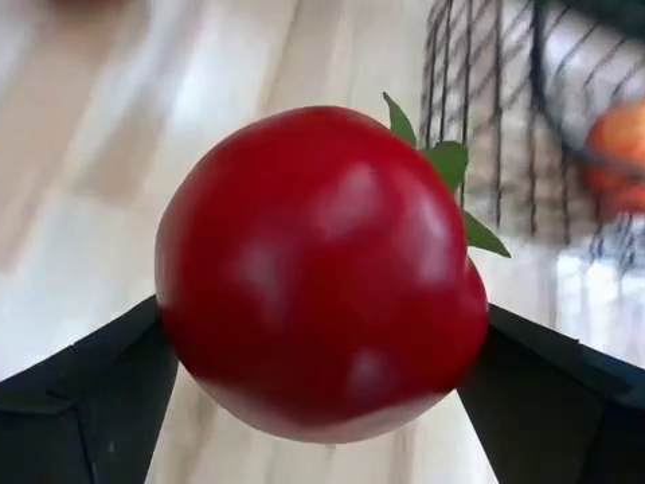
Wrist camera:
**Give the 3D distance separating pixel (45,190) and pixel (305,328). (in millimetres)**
The distance is about 198 millimetres.

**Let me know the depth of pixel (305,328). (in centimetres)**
I'd say 7.2 centimetres.

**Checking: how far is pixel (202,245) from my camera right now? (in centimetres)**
It's roughly 7.6 centimetres from the lens.

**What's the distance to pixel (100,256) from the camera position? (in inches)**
Roughly 8.2 inches.

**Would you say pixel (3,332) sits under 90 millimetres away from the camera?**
no

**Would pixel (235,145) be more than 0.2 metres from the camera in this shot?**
no

